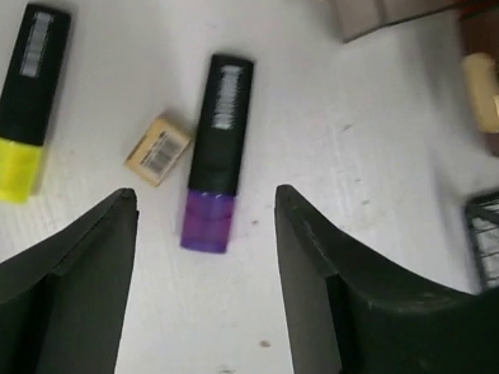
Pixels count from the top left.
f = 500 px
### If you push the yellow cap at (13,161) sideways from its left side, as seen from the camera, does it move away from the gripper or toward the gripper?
toward the gripper

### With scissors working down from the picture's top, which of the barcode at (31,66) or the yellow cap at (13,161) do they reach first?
the barcode

